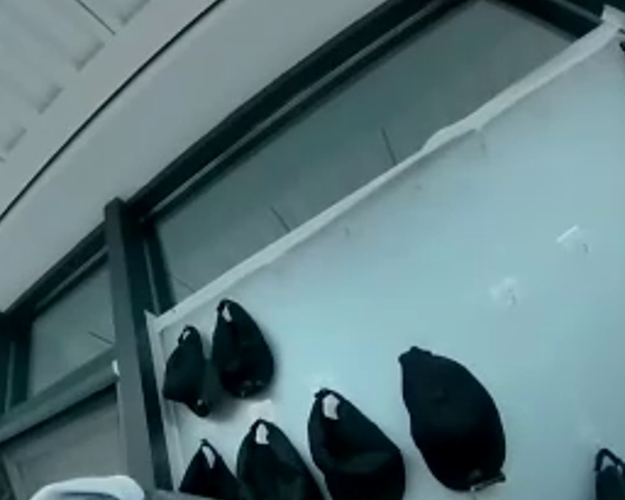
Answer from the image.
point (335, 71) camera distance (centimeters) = 134.8
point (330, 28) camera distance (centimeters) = 130.1
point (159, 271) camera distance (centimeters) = 127.0
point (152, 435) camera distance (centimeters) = 74.6
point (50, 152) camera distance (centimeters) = 116.0
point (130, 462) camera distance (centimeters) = 70.6
